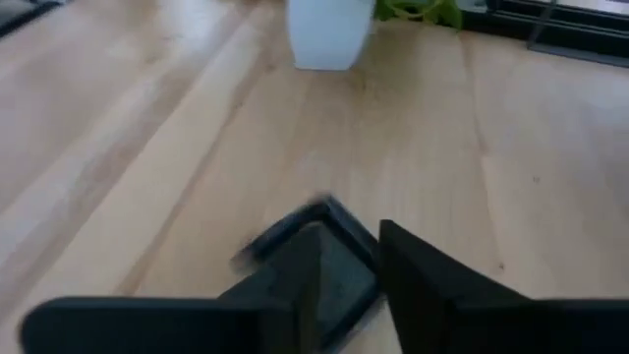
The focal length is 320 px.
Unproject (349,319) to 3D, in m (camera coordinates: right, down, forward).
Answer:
(0.015, 0.065, 0.147)

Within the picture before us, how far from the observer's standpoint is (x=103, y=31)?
311 mm

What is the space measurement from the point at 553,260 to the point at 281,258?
0.625 feet

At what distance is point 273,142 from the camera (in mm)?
232

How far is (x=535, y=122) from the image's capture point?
27.6 centimetres

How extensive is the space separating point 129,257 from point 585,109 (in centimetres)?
39.1

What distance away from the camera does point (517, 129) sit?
0.27 m

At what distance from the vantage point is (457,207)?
0.681 ft

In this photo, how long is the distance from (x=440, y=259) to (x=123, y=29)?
1.214ft

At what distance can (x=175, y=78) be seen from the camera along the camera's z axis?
271 mm

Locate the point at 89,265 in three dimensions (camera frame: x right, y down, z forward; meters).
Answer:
(-0.116, 0.044, 0.162)

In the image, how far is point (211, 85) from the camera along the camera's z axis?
0.27 metres

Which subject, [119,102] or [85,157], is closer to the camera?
[85,157]

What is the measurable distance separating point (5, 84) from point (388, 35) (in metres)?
0.35

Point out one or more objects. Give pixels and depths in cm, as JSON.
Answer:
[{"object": "white pot", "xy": [329, 35], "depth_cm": 25.5}]

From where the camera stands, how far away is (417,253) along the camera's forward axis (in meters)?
0.08

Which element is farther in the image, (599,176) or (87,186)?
(599,176)

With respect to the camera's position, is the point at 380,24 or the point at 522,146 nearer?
the point at 522,146
